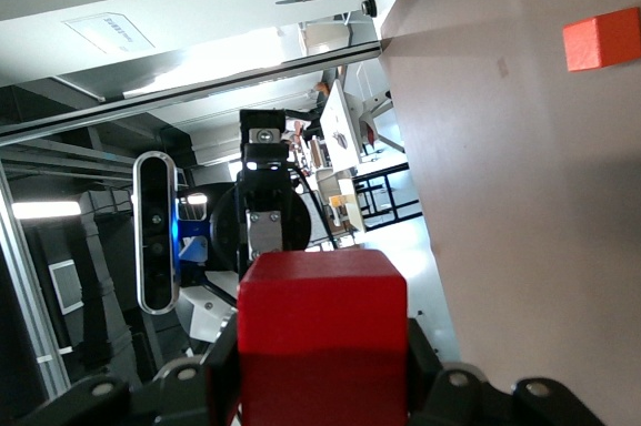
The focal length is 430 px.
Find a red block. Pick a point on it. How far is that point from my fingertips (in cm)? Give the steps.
Where the fingertips would meet: pixel (330, 337), depth ≈ 16.4 cm
Red block: pixel (322, 324), depth ≈ 12.7 cm
Ahead = object depth - fingertip depth = 12.7 - 16.4 = -3.7 cm
Right of the fingertips ≈ 0.0 cm
Down from the fingertips ≈ -1.7 cm
Total distance = √(ahead² + right² + down²) = √((-3.7)² + 0.0² + (-1.7)²) = 4.1 cm
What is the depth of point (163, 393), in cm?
10.8
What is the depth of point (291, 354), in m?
0.127
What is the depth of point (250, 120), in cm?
30.2
